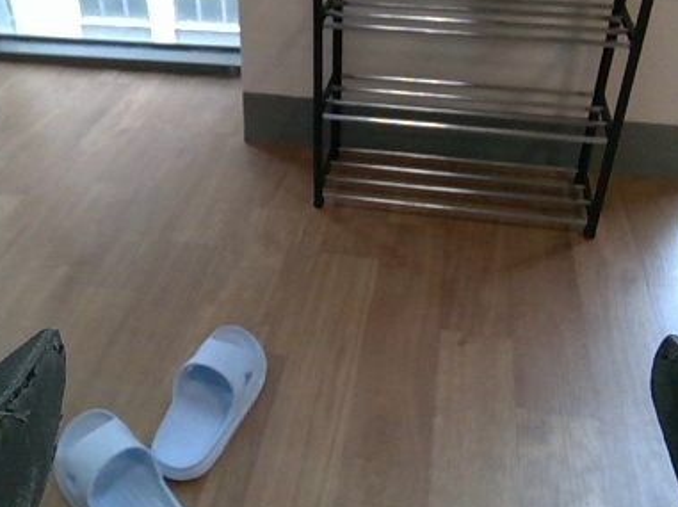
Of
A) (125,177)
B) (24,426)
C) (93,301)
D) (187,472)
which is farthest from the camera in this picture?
(125,177)

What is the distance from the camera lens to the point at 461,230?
1.114 m

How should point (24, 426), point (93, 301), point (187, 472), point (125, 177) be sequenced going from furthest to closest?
point (125, 177)
point (93, 301)
point (187, 472)
point (24, 426)

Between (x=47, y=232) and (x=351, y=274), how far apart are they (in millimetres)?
484

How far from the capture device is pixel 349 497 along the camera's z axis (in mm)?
745

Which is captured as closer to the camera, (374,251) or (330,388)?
(330,388)

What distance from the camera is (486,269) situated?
1038 millimetres

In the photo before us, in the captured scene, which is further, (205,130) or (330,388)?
(205,130)

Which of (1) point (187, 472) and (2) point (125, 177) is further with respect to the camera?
(2) point (125, 177)

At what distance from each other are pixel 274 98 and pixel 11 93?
631mm

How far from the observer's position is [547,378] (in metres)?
0.877

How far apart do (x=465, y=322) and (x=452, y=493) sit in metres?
0.256

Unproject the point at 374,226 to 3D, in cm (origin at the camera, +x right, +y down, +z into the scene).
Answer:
(5.4, -4.3, 111.7)

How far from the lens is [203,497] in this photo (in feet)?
2.427

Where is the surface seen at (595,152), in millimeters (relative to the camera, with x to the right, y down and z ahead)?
(452, -181, 1265)

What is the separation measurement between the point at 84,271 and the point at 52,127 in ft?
1.616

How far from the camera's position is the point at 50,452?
0.311 feet

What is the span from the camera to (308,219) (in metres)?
1.132

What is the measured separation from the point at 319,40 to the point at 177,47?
73.8cm

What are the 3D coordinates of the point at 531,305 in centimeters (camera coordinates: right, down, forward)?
(25.9, 6.8, 98.2)

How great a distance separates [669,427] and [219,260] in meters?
0.970

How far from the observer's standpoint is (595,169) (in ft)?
4.177

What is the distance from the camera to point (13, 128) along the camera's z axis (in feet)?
4.451
